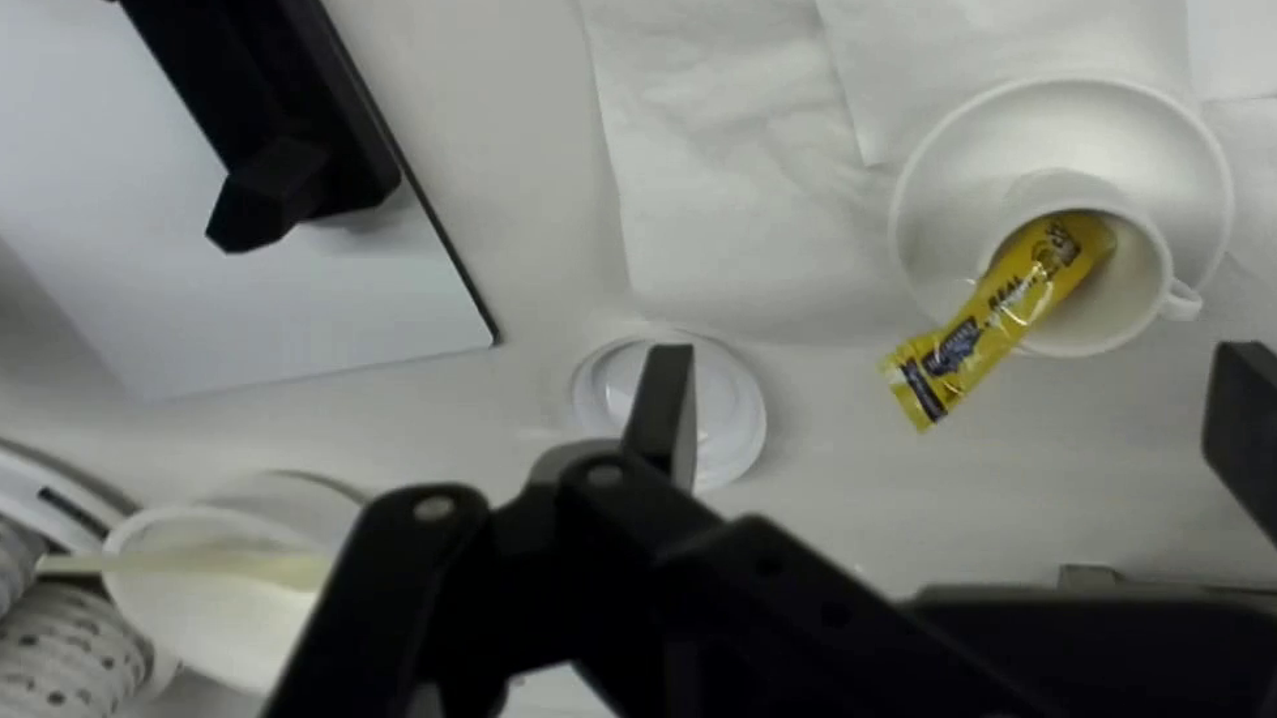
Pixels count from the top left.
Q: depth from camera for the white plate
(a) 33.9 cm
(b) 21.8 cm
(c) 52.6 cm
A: a
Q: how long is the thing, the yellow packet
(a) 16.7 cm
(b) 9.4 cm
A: b
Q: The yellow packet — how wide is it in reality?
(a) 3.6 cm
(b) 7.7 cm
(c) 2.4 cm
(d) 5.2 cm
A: c
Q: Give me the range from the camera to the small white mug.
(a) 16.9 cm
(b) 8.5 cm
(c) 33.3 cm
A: c
